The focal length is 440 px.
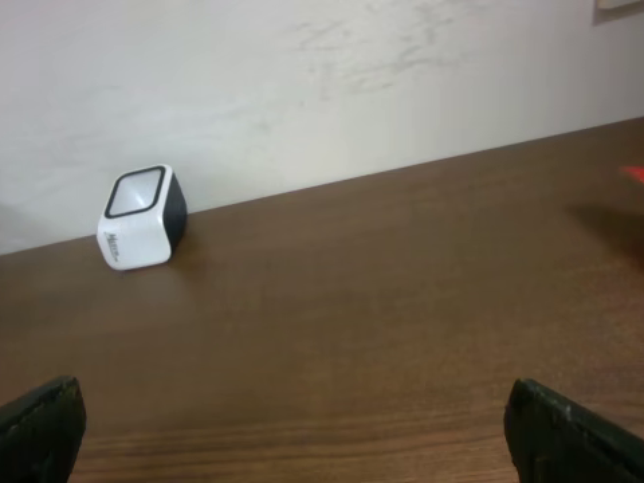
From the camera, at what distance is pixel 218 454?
28.5cm

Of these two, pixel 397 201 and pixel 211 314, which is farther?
pixel 397 201

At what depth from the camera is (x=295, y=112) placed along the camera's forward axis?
58.2 centimetres

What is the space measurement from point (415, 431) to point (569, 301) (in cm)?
16.3

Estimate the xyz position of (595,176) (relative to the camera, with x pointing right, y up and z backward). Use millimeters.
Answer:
(297, 71, -492)

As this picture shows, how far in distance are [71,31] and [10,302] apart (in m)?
0.356

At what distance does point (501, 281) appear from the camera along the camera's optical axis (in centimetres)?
37.6

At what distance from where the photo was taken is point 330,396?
12.15 inches

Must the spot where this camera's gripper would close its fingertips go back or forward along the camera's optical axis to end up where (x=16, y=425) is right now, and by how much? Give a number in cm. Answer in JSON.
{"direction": "back", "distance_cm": 2.5}

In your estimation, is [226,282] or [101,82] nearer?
[226,282]

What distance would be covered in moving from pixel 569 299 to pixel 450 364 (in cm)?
11.1

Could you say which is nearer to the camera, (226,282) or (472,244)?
(472,244)

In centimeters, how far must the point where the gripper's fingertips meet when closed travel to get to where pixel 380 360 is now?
24.4

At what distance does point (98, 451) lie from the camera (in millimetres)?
306

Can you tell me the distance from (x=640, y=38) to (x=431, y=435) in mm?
561

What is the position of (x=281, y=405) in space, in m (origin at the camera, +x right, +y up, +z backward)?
(-0.030, -0.118, -0.310)

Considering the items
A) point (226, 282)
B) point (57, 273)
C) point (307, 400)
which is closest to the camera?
point (307, 400)

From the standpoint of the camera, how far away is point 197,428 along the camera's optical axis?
30.7cm

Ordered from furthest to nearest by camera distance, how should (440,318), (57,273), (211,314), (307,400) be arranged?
(57,273) > (211,314) > (440,318) > (307,400)

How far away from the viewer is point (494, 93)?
1.895 ft

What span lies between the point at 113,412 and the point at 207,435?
0.307 ft

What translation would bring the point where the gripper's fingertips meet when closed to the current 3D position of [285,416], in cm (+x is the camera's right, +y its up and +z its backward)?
(-1.9, -8.7, -20.7)

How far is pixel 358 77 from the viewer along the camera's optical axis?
56.3 cm

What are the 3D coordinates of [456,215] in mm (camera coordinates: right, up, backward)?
(145, 28, -482)

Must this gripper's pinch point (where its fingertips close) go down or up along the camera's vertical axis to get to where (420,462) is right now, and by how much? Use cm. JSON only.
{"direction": "down", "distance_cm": 9.3}

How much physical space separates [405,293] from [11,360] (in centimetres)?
40.4

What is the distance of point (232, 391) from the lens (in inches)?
13.01
